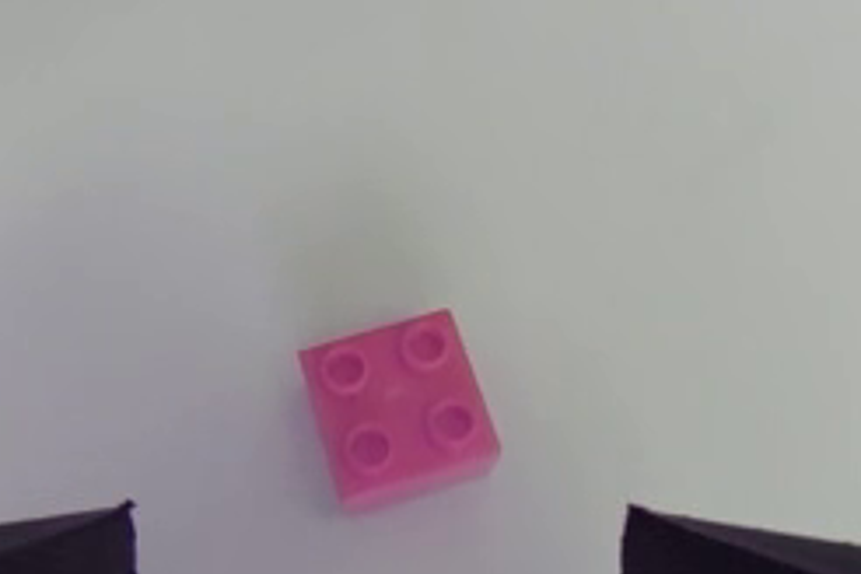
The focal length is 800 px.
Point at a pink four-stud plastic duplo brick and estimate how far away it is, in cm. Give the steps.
Location: (407, 435)
Edge pixels: (376, 331), (424, 492)
Apparent size = sqrt((424 - 376)^2 + (492 - 331)^2) = 168 px
True size ≈ 3.2 cm
Depth = focal length * true size / apparent size = 800 * 3.2 / 168 = 15.2 cm
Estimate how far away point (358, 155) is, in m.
0.20
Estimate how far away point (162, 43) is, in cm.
21.1
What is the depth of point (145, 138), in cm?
19.8
